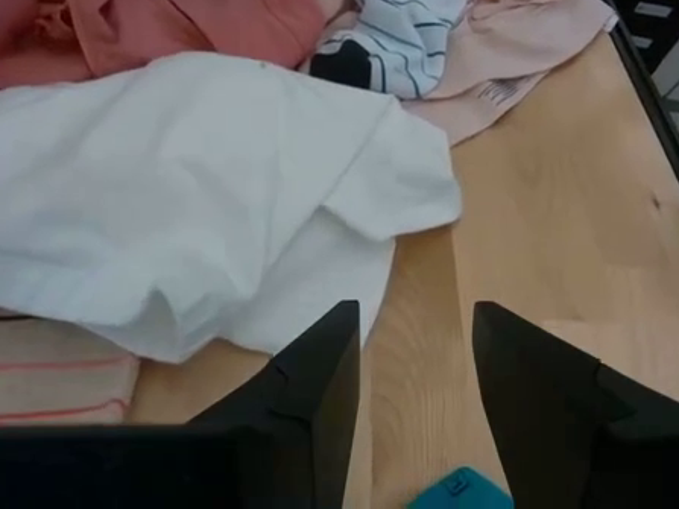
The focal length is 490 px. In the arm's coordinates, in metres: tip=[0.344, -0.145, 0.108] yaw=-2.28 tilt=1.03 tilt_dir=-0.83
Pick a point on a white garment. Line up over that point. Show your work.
White garment: pixel (163, 204)
Where the gripper would land: (345, 456)
Gap right in the image ≈ -0.080 m
Gap up in the image ≈ 0.073 m
Image right, in the arm's axes = (cos(yaw), sin(yaw)) = (cos(-2.28), sin(-2.28)) = (-0.651, -0.759)
Image up, in the arm's axes = (-sin(yaw), cos(yaw)) = (0.759, -0.651)
Move = gap right · image right + gap up · image up = -0.080 · (-0.651, -0.759) + 0.073 · (0.759, -0.651) = (0.107, 0.013) m
New position = tip + move = (0.344, -0.145) + (0.107, 0.013) = (0.451, -0.132) m
Distance to move = √(0.107² + 0.013²) = 0.108 m
Already lined up (within 0.02 m)? 0.108 ≥ 0.02, so no
